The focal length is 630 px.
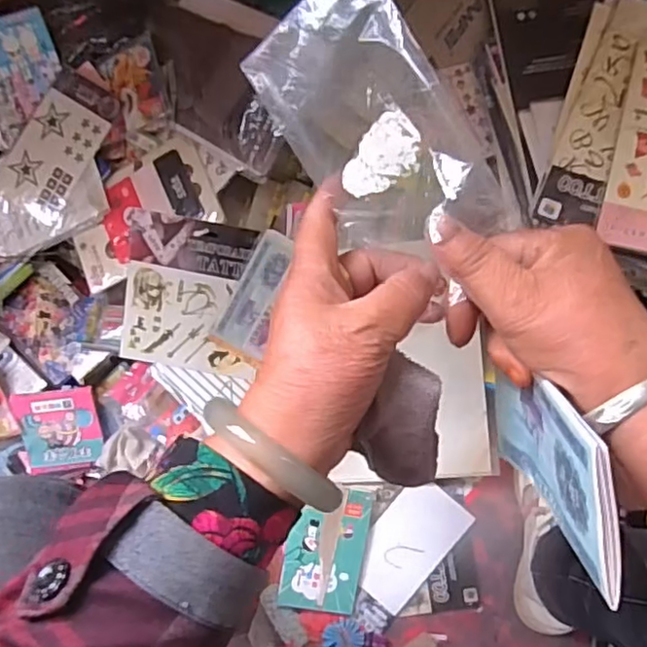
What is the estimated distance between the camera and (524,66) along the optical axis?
68.8 centimetres

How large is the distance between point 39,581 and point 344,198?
21.6 cm

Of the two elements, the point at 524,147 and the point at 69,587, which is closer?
the point at 69,587

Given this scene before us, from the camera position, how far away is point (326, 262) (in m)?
0.294

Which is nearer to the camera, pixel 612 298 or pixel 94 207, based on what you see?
pixel 612 298

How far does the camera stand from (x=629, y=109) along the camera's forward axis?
0.652 m

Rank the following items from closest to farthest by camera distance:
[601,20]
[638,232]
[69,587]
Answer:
1. [69,587]
2. [638,232]
3. [601,20]

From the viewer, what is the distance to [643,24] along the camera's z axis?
68.7 centimetres

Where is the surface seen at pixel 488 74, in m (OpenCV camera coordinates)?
(0.173, -0.258, 0.697)

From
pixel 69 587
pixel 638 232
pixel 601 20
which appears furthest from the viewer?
pixel 601 20

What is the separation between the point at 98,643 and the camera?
23.4 centimetres

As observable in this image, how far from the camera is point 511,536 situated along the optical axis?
2.362 ft

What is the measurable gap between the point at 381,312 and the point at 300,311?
3.5 centimetres

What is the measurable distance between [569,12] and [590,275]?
1.842ft

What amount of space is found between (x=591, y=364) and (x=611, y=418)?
0.023 m

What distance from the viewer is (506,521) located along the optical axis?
0.724m

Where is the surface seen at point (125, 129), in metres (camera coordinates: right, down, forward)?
(-0.232, -0.222, 0.761)

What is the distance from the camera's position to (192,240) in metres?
0.704

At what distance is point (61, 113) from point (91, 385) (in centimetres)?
32.1

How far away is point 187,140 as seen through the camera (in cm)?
74.0

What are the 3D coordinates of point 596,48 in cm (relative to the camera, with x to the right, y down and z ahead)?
(27.7, -27.6, 68.0)

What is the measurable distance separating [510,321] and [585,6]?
583 millimetres
